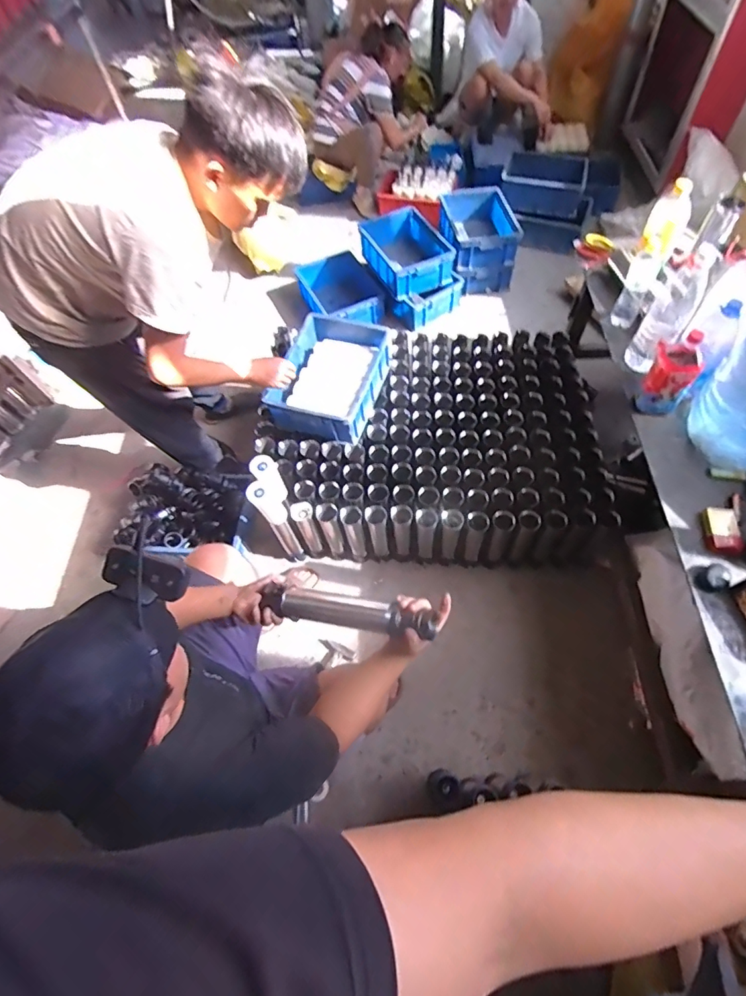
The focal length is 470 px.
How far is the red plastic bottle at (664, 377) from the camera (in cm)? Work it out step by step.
Edge pixels: (693, 329), (657, 415)
True size ≈ 21.7 cm
Size in the image = √((693 − 657)² + (415 − 329)²) = 93 px
Depth = focal length × true size / size in the image = 470 × 21.7 / 93 = 109.7 cm
